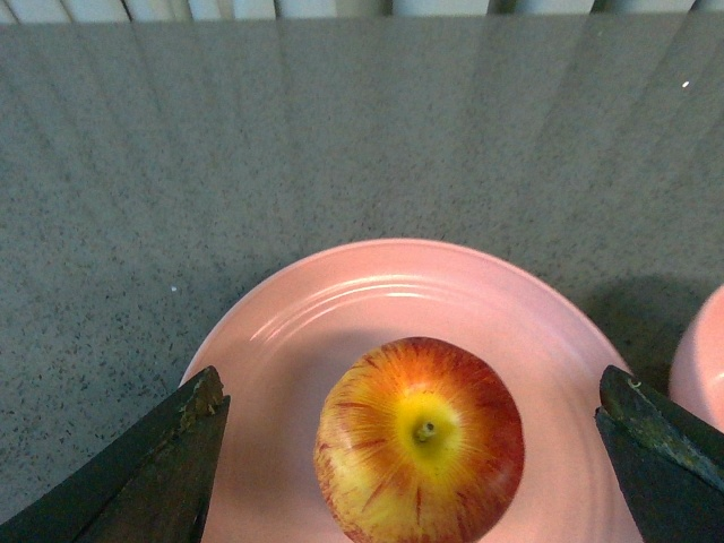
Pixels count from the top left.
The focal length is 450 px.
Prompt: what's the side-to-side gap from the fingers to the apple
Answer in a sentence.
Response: The off-center distance of the apple from the gripper centerline is 0.009 m to the right.

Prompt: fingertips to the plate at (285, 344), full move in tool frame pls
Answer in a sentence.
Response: Measured from the fingertips in the gripper's own frame, the plate at (285, 344) lies 0.045 m to the left, 0.064 m down and 0.092 m forward.

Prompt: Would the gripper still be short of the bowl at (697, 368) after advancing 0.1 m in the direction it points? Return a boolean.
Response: false

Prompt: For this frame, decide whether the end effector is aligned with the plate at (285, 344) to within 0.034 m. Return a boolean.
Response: false

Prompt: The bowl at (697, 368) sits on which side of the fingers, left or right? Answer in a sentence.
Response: The lateral correction needed for the bowl at (697, 368) is to the right.

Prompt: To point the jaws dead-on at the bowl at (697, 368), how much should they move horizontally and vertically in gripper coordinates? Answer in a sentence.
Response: In the end effector's frame, pointing the fingers straight at the bowl at (697, 368) calls for a shift of 0.114 m to the right and 0.041 m down.

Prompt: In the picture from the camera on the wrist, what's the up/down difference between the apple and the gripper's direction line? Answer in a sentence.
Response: In the wrist view, the vertical jog that puts the tool tip in line with the apple is 0.040 m down.

